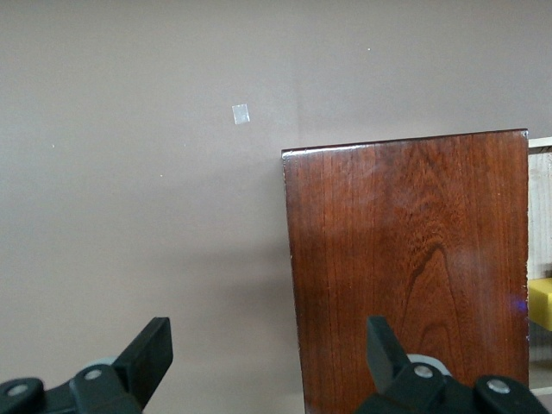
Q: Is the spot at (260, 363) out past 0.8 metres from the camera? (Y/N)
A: N
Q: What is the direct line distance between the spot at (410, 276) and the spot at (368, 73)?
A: ~0.341 metres
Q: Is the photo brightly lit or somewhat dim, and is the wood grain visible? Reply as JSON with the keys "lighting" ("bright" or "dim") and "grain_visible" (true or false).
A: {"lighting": "dim", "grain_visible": true}
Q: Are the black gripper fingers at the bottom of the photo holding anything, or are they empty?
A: Empty
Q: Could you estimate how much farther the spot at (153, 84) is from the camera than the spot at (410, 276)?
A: ~0.178 metres
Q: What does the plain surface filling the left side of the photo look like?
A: It is a smooth, plain greyish-beige surface with a few tiny specks and a small pale square on it.
